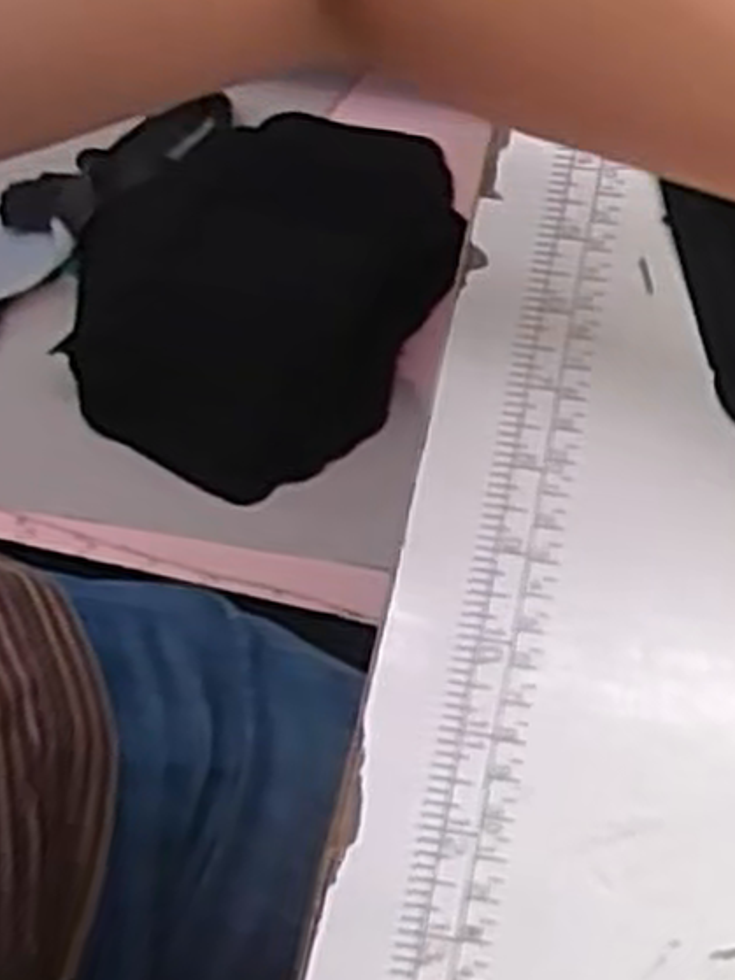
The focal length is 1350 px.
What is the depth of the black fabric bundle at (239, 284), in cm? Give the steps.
Endpoints: (76, 266), (459, 266)
Physical size ≈ 23.0 cm
Size in pixels = 459 - 76 = 383 px
Distance = focal length * physical size / size in pixels = 1350 * 23.0 / 383 = 81.1 cm
